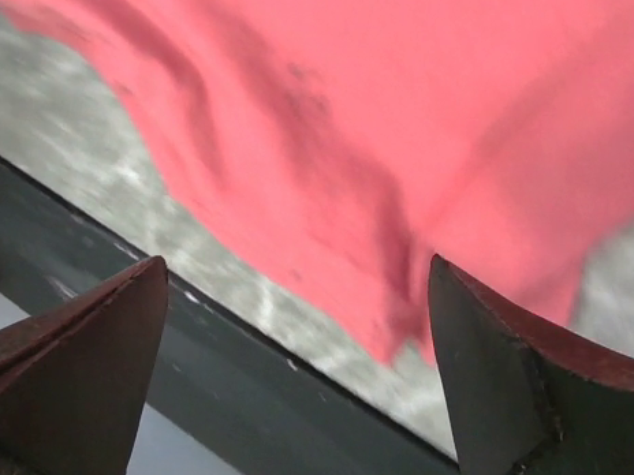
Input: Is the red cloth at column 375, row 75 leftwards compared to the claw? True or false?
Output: false
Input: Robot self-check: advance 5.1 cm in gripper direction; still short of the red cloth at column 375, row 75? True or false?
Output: true
